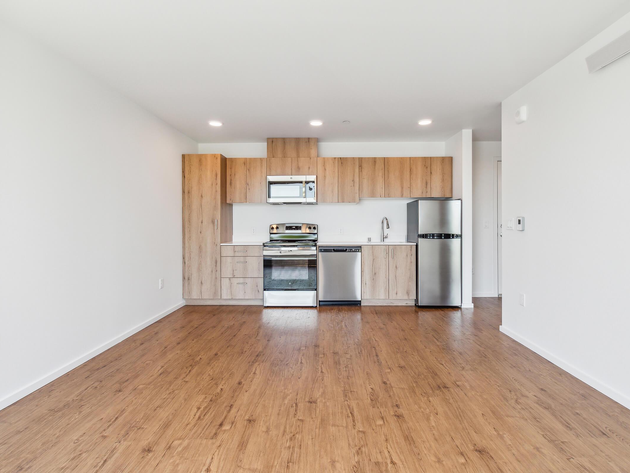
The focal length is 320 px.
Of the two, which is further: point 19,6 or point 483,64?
point 483,64

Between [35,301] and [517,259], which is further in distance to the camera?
[517,259]

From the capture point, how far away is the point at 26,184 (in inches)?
85.1

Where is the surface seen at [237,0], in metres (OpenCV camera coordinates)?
(-0.43, -1.31, 1.81)

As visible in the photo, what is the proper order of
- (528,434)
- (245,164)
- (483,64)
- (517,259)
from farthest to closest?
(245,164), (517,259), (483,64), (528,434)

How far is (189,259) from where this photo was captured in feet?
14.7

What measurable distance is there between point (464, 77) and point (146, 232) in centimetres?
349

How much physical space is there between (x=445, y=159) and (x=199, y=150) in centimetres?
368

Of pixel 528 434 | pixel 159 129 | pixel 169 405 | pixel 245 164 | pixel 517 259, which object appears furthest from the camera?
pixel 245 164

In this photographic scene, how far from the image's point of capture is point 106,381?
2322mm

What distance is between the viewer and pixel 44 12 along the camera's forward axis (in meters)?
1.94

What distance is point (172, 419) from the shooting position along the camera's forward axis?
1.85 meters

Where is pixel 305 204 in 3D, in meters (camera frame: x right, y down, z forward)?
(-0.14, -0.49, 4.92)

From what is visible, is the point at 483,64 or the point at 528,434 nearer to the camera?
the point at 528,434

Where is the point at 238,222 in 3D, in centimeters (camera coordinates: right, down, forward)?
(-118, -21, 504)

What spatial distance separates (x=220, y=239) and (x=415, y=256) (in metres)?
2.69

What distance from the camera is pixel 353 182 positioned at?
4.65m

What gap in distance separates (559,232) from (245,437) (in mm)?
2636

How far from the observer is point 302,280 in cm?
446

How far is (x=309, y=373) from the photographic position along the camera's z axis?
242cm

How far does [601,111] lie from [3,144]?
3.83m

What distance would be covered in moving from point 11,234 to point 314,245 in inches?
123

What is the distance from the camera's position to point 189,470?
1447mm
